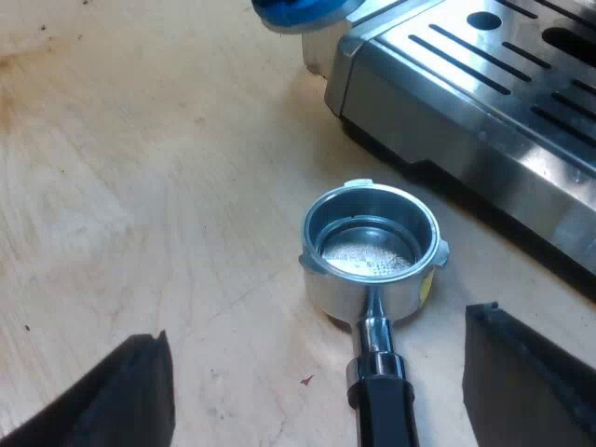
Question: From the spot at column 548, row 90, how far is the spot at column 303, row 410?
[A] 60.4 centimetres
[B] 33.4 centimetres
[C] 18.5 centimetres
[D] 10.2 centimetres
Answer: [C] 18.5 centimetres

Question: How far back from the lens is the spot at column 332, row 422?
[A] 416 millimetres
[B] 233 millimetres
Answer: [B] 233 millimetres

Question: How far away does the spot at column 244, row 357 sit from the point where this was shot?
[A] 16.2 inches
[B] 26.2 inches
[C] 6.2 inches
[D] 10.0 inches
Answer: [D] 10.0 inches

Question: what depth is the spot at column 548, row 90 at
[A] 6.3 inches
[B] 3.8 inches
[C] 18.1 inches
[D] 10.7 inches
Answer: [D] 10.7 inches

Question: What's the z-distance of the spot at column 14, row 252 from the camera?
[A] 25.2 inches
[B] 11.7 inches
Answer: [B] 11.7 inches

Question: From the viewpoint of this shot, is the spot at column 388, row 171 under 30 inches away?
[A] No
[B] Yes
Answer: [B] Yes

